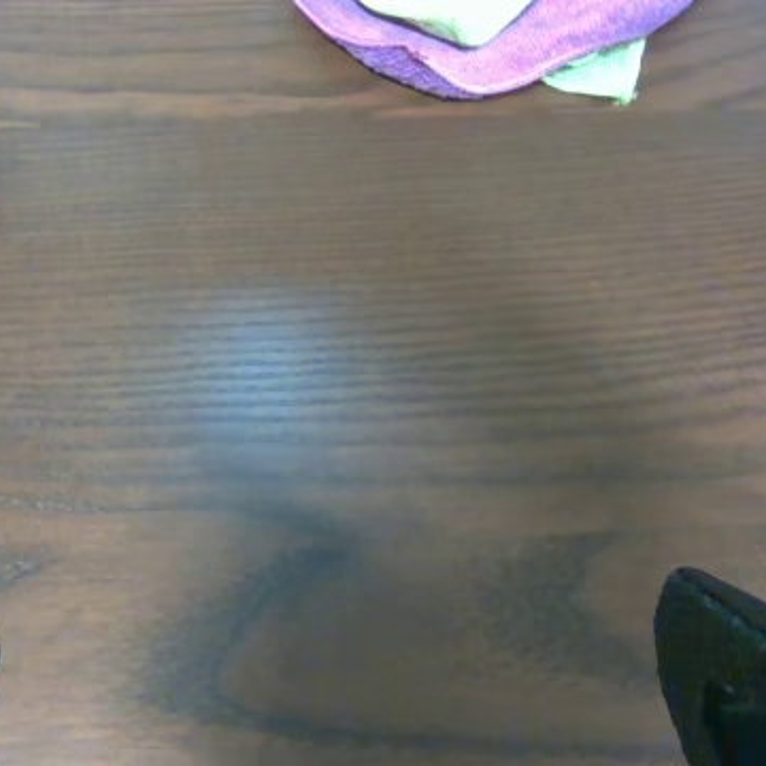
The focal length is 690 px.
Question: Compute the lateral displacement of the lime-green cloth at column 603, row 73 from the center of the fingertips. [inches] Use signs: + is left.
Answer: -5.0

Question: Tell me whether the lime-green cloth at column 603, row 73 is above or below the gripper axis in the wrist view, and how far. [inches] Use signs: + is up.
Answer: 2.7

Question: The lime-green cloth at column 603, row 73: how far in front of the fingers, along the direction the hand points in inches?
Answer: 9.9

